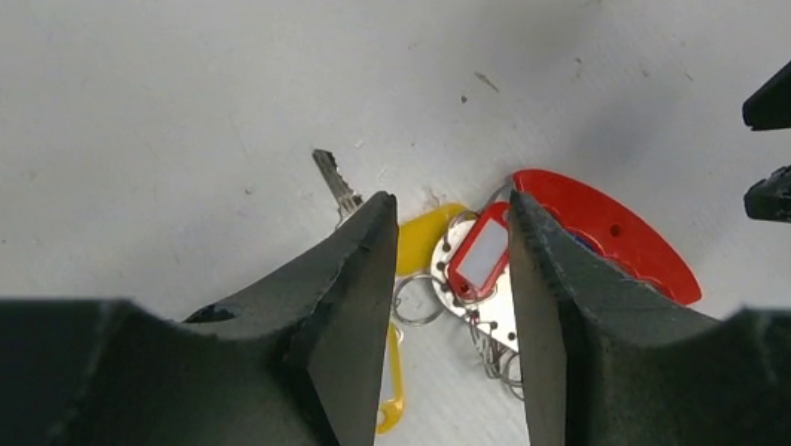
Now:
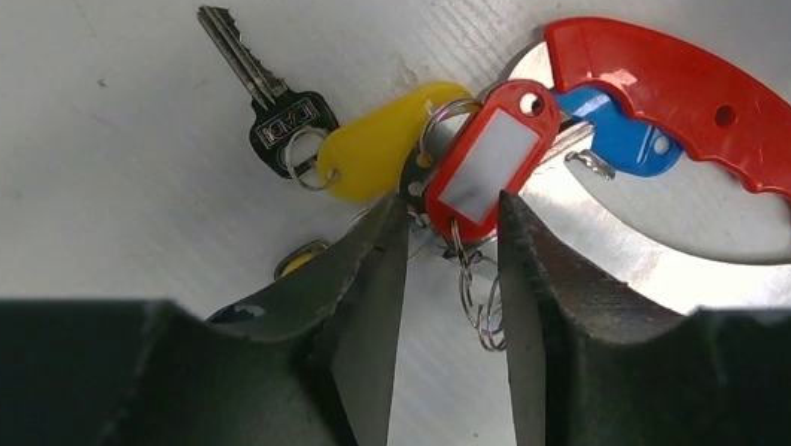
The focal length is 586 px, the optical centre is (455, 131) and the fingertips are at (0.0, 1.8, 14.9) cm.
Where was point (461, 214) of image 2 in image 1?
[471, 282]
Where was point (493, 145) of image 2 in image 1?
[488, 240]
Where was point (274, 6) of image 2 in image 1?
[358, 153]
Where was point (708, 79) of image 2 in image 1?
[604, 208]
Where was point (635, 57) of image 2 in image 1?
[563, 193]
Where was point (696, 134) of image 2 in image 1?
[601, 241]
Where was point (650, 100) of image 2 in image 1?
[574, 219]
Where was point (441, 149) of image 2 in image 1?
[456, 242]
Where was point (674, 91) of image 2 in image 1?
[586, 214]
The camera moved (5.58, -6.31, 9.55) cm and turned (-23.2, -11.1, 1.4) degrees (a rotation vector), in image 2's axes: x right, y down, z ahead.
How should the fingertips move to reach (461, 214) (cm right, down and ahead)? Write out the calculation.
Same point in image 1: (471, 282)
Lens distortion: small
Corrected for the turn = (471, 282) rotated by (23.2, 11.1, -1.4) degrees = (588, 39)
Parallax in y = 39 - 214 = -175 px
Pixels from centre = 39 - 131 = -92 px
Depth = (focal length * move down - pixels from centre * move ahead) / parallax = (586 * (-6.31) - (-92) * 9.55) / (-175) = (-3697.66 - (-878.6)) / (-175) = -2819.06 / (-175) = 16.1 cm
Right of the camera = (x - centre x) * depth / focal length = (461 - 455) * 16.1 / 586 = 0.2 cm
Down from the camera = (y - centre y) * depth / focal length = (214 - 131) * 16.1 / 586 = 2.3 cm
From the fingertips = (right, down, depth) - fingertips = (0.2, 2.3, 16.1) - (0.0, 1.8, 14.9) = (0.2, 0.5, 1.2) cm
Between the fingers? maybe
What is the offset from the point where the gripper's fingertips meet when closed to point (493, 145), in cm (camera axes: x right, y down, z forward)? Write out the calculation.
Same point in image 1: (488, 240)
Lens distortion: small
Corrected for the turn = (488, 240) rotated by (23.2, 11.1, -1.4) degrees = (607, -4)
Parallax in y = -4 - 145 = -149 px
Pixels from centre = -4 - 131 = -135 px
Depth = (focal length * move down - pixels from centre * move ahead) / parallax = (586 * (-6.31) - (-135) * 9.55) / (-149) = (-3697.66 - (-1289.25)) / (-149) = -2408.41 / (-149) = 16.2 cm
Right of the camera = (x - centre x) * depth / focal length = (493 - 455) * 16.2 / 586 = 1.1 cm
Down from the camera = (y - centre y) * depth / focal length = (145 - 131) * 16.2 / 586 = 0.4 cm
From the fingertips = (right, down, depth) - fingertips = (1.1, 0.4, 16.2) - (0.0, 1.8, 14.9) = (1.1, -1.4, 1.3) cm
Between the fingers? no
